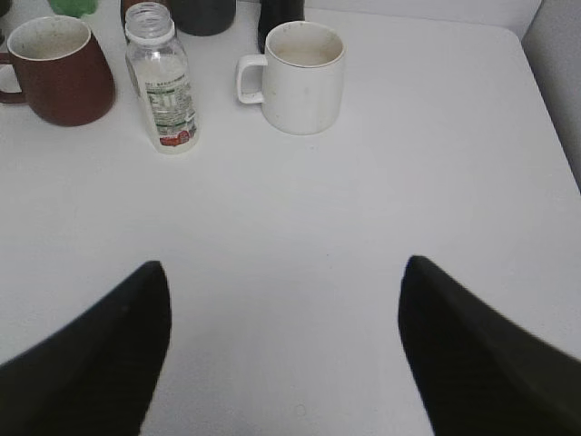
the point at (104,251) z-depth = 39 cm
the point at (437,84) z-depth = 55 cm
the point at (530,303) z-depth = 38 cm
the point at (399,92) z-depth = 54 cm
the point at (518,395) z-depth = 6 cm
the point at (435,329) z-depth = 10 cm
